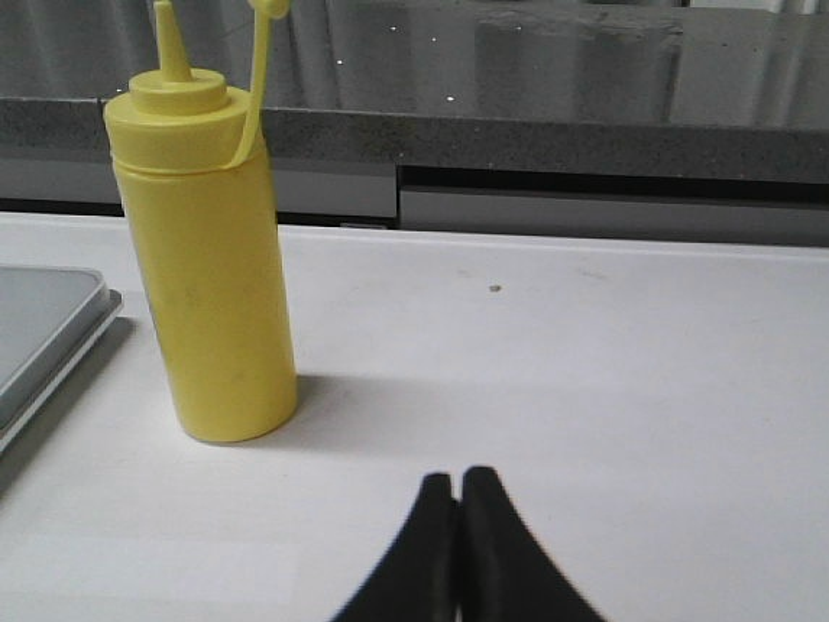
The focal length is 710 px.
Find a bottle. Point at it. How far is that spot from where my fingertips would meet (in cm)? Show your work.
Where the fingertips would meet: at (476, 526), depth ≈ 11.7 cm
Bottle: at (191, 165), depth ≈ 28.2 cm
Ahead = object depth - fingertip depth = 28.2 - 11.7 = 16.5 cm
Right of the fingertips ≈ -10.8 cm
Down from the fingertips ≈ -9.7 cm
Straight-line distance = √(ahead² + right² + down²) = √(16.5² + (-10.8)² + (-9.7)²) = 22.0 cm
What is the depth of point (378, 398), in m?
0.40
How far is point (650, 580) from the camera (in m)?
0.30
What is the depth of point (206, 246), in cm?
30.1
